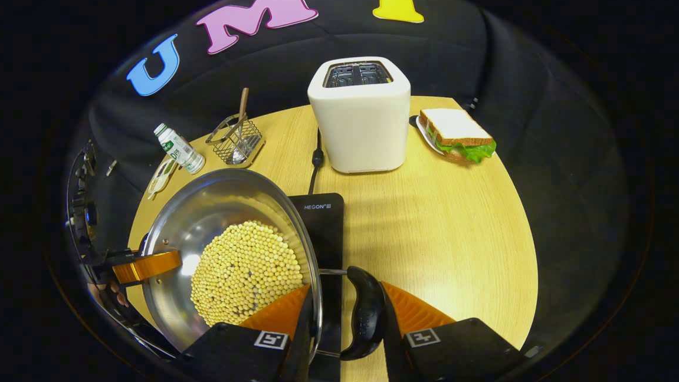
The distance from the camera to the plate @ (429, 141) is 32 centimetres.
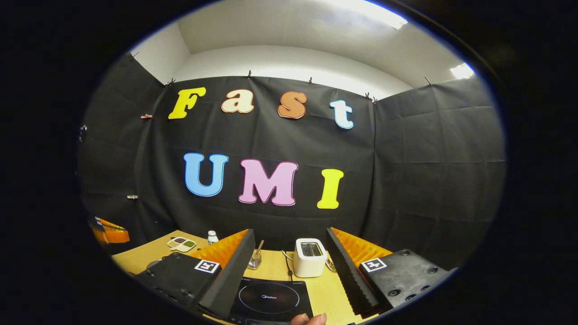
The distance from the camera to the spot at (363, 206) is 98 centimetres.
